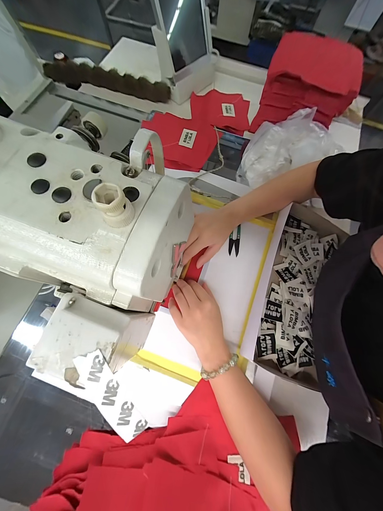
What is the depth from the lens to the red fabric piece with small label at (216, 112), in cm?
53.7
